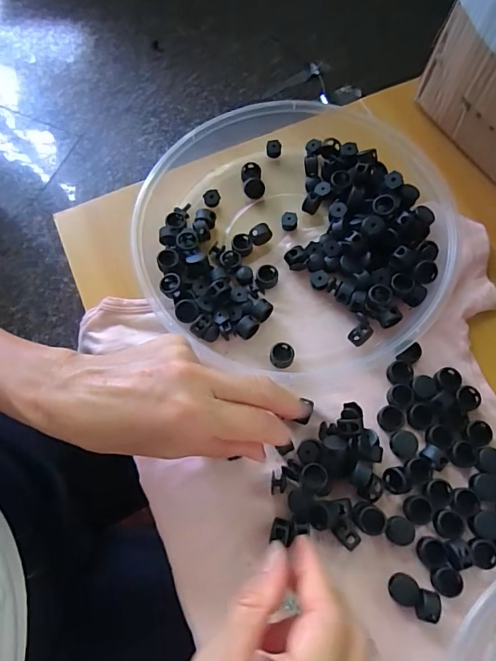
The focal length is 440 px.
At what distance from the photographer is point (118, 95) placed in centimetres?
109.5

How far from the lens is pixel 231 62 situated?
1.21m

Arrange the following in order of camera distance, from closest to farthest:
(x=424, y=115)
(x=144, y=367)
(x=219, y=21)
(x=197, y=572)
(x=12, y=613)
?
1. (x=144, y=367)
2. (x=197, y=572)
3. (x=12, y=613)
4. (x=424, y=115)
5. (x=219, y=21)

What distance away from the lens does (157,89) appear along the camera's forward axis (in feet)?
3.65

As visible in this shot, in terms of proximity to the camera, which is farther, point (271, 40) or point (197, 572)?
point (271, 40)

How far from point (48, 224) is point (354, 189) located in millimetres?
828

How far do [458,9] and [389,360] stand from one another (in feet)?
0.85

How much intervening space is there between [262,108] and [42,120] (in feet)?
3.00

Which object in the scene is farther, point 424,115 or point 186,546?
point 424,115

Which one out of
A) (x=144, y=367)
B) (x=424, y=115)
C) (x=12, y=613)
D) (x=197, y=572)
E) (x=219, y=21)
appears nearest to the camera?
(x=144, y=367)

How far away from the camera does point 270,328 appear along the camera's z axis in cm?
33.4

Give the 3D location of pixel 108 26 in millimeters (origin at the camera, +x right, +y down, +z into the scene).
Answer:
(-368, -806, 1158)

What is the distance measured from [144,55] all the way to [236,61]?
0.25m

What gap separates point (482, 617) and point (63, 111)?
120.8 centimetres

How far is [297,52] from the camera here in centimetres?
120.1

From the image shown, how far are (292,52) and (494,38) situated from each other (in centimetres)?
107.3

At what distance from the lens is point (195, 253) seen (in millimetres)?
336

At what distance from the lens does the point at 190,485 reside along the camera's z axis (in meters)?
0.30

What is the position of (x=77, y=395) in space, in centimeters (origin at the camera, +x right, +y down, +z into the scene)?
(-9.2, 3.5, 23.7)

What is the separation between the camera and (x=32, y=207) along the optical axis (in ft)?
3.26

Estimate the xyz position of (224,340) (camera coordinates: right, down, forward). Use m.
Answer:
(-0.017, 0.007, 0.324)

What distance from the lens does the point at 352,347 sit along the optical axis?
1.060 feet

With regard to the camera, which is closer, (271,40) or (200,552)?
(200,552)
